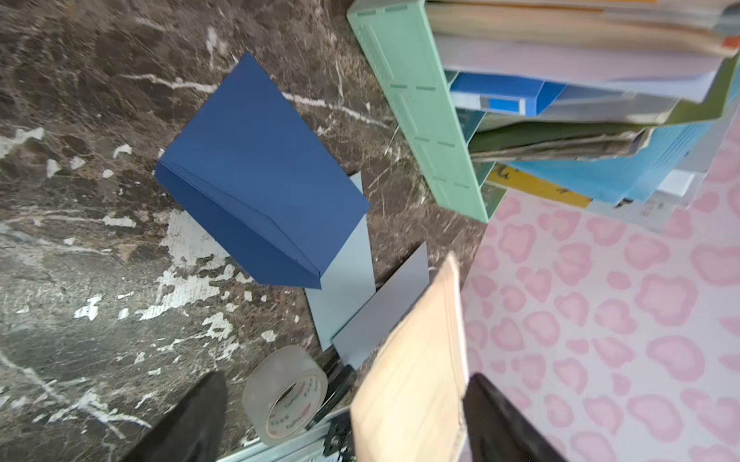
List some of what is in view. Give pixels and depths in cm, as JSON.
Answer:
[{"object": "dark blue paper envelope", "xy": [258, 169], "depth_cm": 28.1}]

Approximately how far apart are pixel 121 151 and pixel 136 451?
8.50 inches

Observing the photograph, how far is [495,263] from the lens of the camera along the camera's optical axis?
812 millimetres

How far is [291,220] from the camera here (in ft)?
1.069

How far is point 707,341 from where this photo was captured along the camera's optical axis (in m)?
0.590

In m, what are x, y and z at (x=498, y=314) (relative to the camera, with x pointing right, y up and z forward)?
(0.313, -0.191, 0.799)

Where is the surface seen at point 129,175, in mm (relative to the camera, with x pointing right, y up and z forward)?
(-178, 39, 213)

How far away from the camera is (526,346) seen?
0.757m

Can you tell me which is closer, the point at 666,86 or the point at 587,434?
the point at 666,86

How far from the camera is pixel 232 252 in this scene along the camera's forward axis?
25.8cm

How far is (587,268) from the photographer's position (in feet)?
2.289

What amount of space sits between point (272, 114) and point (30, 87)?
0.158 meters

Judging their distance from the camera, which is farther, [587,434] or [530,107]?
[587,434]

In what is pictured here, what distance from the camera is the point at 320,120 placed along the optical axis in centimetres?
31.4

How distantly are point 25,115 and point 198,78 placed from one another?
105mm

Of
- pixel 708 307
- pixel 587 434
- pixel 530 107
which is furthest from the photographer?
pixel 587 434

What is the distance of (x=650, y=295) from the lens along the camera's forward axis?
63.7 cm

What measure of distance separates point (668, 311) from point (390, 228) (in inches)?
22.00
